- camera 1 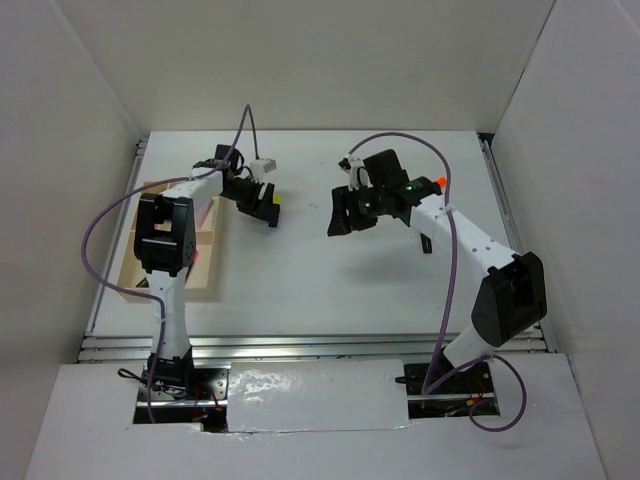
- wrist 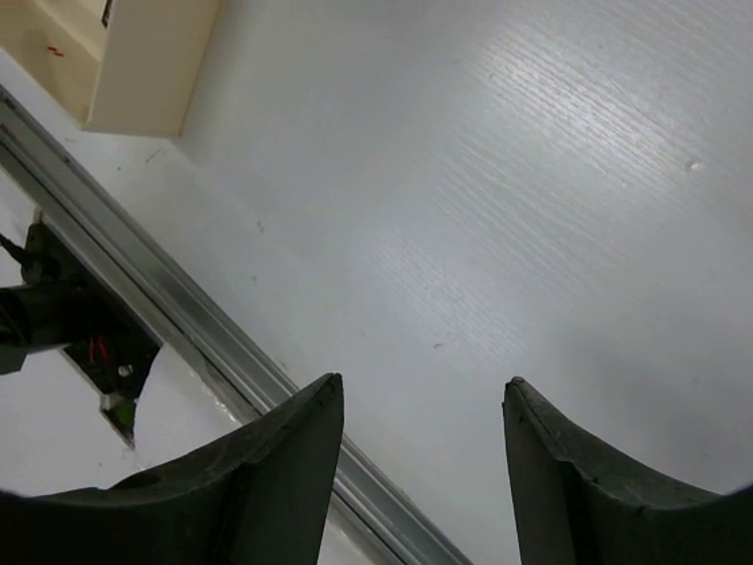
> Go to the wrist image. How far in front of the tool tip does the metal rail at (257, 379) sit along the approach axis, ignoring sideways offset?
~15.5 cm
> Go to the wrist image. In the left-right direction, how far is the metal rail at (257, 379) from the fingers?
14.4 cm to the left
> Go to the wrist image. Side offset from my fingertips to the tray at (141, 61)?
19.5 cm to the left
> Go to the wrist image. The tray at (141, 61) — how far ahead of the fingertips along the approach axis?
~27.1 cm
